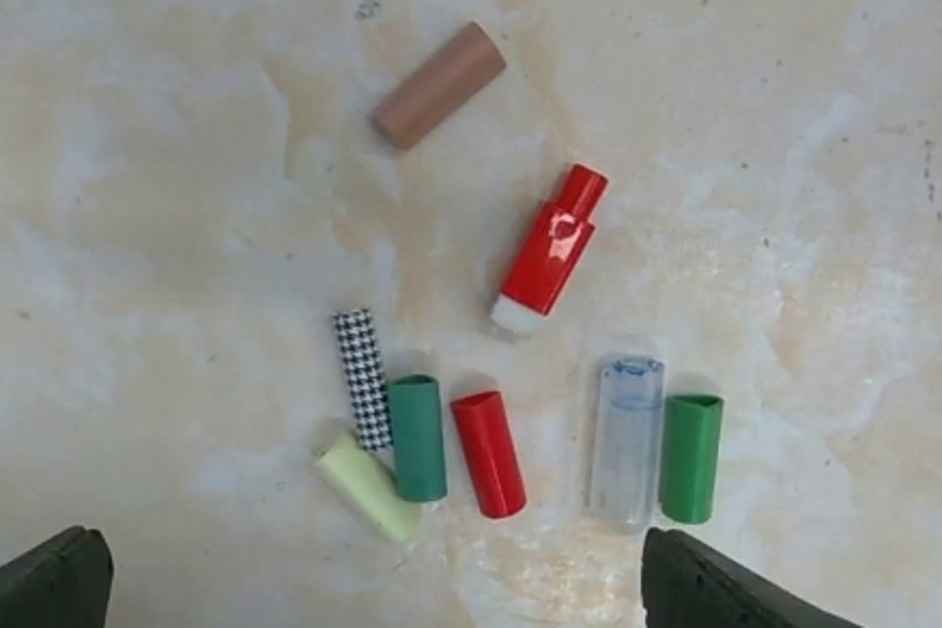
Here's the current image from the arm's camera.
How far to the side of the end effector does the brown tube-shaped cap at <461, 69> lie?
Looks like 2.0 centimetres right.

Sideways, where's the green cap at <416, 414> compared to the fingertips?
1.1 centimetres right or so.

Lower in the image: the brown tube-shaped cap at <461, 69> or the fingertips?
In the image, the fingertips appear lower than the brown tube-shaped cap at <461, 69>.

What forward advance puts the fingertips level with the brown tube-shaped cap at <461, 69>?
Roughly 11.4 centimetres ahead of the tips.

